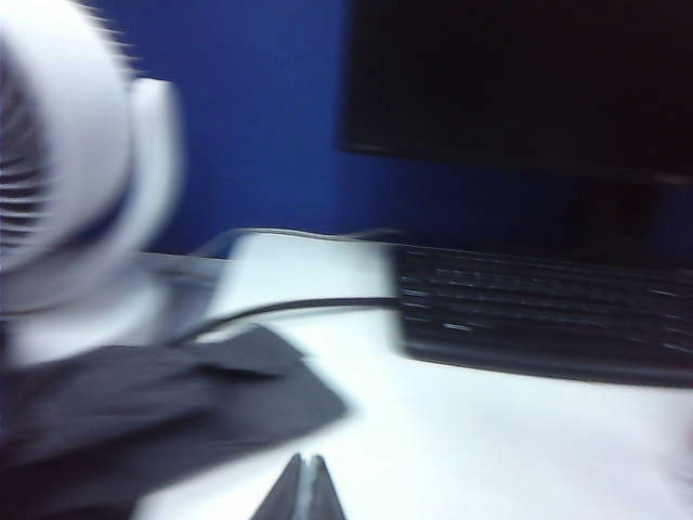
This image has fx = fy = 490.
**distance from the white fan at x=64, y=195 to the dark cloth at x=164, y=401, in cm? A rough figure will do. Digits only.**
14

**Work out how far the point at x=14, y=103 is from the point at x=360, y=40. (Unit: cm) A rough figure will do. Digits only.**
24

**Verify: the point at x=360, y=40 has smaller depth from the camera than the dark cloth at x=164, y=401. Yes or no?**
No.

